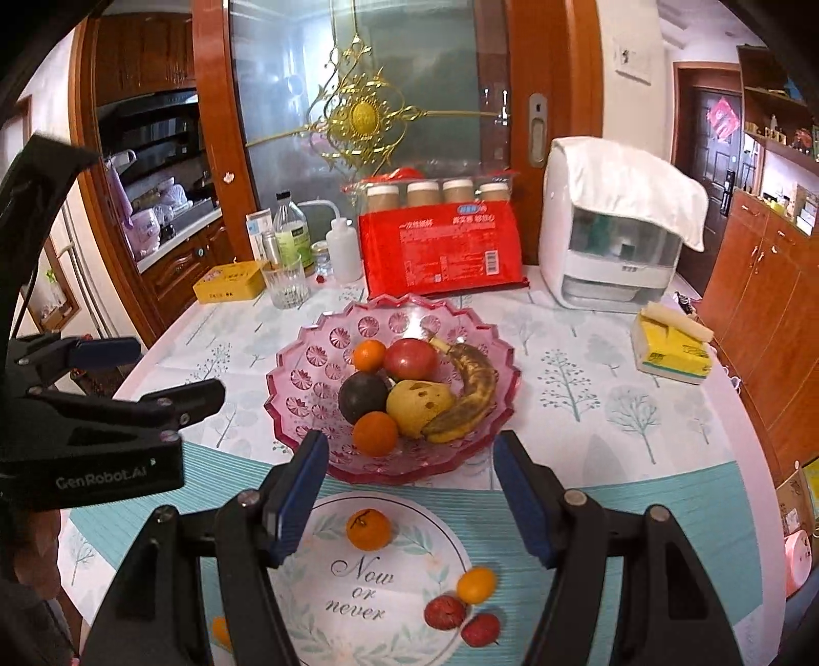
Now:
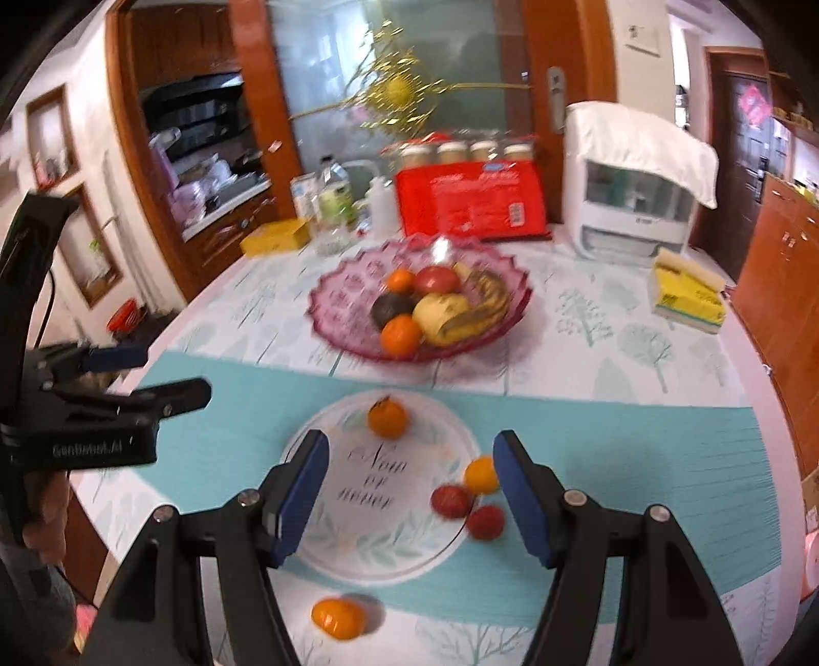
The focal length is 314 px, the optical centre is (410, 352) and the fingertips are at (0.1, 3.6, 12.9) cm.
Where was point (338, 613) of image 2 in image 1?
out of view
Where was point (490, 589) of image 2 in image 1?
out of view
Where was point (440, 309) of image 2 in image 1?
[419, 404]
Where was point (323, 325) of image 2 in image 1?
[286, 419]
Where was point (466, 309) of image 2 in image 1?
[449, 404]
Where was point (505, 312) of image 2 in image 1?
[493, 405]
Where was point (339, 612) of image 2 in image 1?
out of view
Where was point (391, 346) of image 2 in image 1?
[366, 447]
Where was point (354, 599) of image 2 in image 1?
out of view
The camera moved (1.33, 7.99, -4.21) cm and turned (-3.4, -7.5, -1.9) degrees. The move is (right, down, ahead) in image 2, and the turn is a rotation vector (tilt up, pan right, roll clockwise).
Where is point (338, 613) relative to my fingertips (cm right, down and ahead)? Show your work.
Match in image 1: out of view, so can't triangulate
Estimated depth ≈ 15.9 cm
Right of the camera ≈ -5.1 cm
Down from the camera ≈ 18.4 cm
Offset = (right, down, depth) - fingertips = (-5.1, 18.4, 15.9) - (0.1, 3.6, 12.9) = (-5.2, 14.8, 3.0) cm
If I closed now, would that point be between the fingertips? no
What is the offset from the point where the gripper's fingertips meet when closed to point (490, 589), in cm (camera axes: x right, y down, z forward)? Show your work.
Match in image 1: out of view, so can't triangulate
Estimated depth ≈ 18.9 cm
Right of the camera ≈ 6.3 cm
Down from the camera ≈ 18.7 cm
Offset = (right, down, depth) - fingertips = (6.3, 18.7, 18.9) - (0.1, 3.6, 12.9) = (6.2, 15.1, 6.0) cm
If I closed now, would that point be between the fingertips? no
